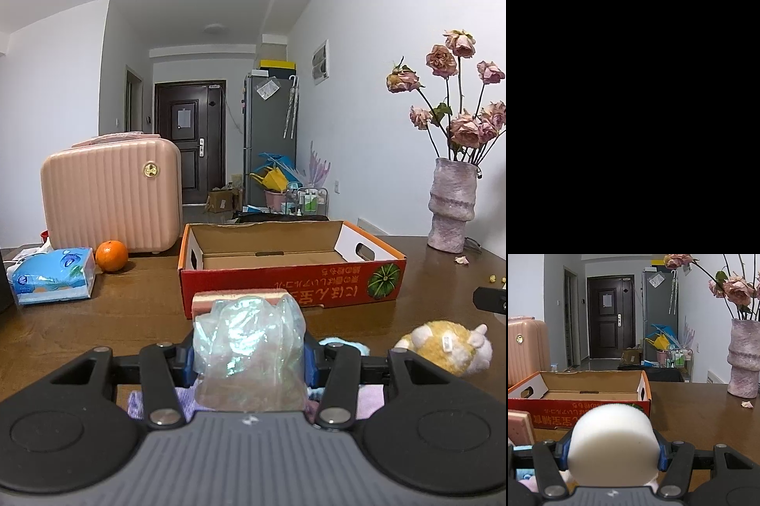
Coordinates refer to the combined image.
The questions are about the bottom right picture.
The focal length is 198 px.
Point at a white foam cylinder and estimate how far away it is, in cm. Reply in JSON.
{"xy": [613, 444], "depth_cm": 9.5}
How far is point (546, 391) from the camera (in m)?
0.588
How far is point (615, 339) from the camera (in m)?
4.787
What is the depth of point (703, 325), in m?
1.555
